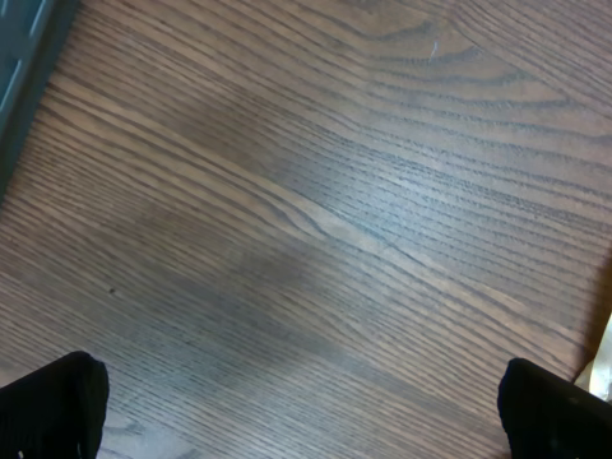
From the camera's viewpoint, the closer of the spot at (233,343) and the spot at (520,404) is the spot at (520,404).
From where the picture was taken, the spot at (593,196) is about 248 mm away.
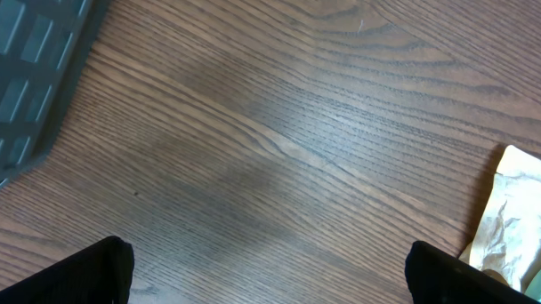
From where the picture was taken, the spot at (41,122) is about 192 mm away.
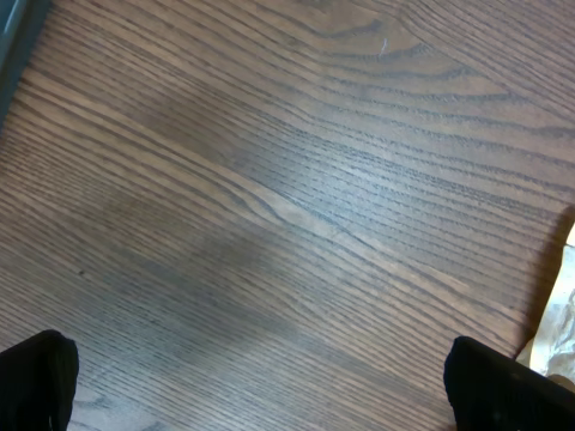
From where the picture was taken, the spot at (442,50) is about 246 mm away.
